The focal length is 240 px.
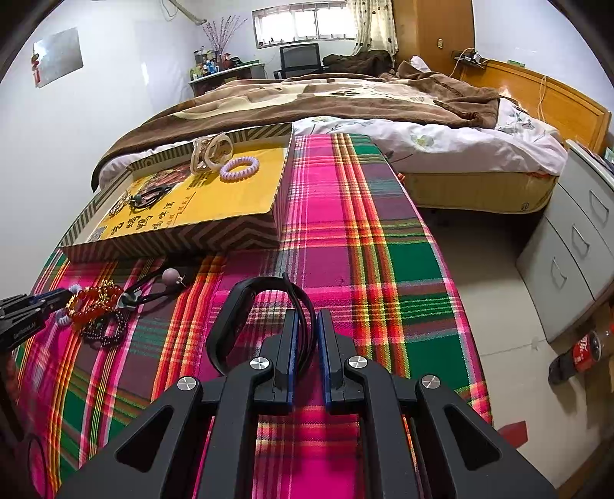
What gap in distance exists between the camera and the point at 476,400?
0.09 meters

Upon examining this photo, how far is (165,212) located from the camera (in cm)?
24.1

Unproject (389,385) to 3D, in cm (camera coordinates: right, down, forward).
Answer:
(2.6, 3.9, 6.1)

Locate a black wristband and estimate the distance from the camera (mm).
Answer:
(226, 326), 114 mm

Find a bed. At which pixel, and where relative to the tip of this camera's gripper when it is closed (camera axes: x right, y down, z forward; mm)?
[345, 100], offset (154, -638, 619)

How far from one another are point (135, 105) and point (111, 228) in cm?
185.5

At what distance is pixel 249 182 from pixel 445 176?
0.55 m

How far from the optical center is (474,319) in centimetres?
58.6

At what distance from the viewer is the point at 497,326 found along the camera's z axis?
55.2 centimetres

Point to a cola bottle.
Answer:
(580, 353)

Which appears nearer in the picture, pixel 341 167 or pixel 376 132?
pixel 341 167

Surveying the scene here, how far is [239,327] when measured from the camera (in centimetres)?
12.3

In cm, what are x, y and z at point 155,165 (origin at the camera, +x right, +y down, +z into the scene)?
(-27.7, -17.1, 34.8)

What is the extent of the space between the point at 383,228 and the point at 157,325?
195 mm

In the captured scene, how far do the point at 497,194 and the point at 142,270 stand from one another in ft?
2.84

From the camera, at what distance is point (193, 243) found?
0.18m

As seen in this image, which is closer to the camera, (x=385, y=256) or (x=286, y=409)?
(x=286, y=409)

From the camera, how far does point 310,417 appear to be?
0.10 m

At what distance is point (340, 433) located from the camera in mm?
94

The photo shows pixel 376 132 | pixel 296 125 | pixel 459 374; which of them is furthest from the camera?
pixel 296 125
